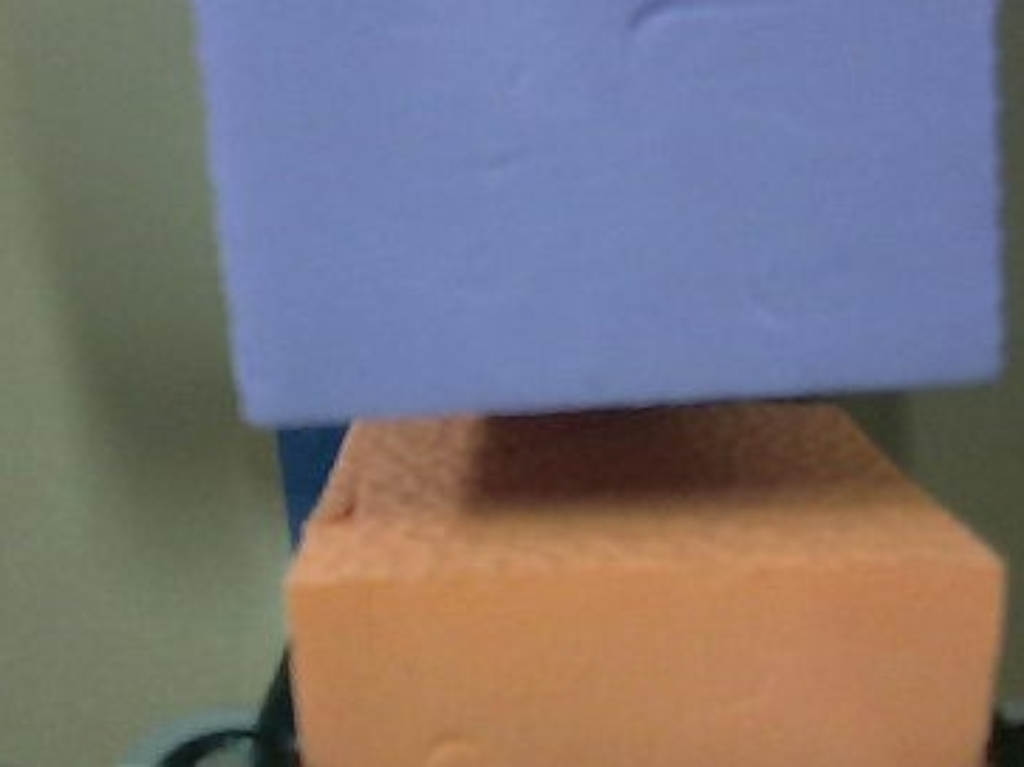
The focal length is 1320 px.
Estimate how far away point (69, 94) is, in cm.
16.3
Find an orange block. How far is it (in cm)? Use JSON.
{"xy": [643, 672], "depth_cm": 10.5}
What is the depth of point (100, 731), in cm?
17.6
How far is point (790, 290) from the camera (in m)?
0.101
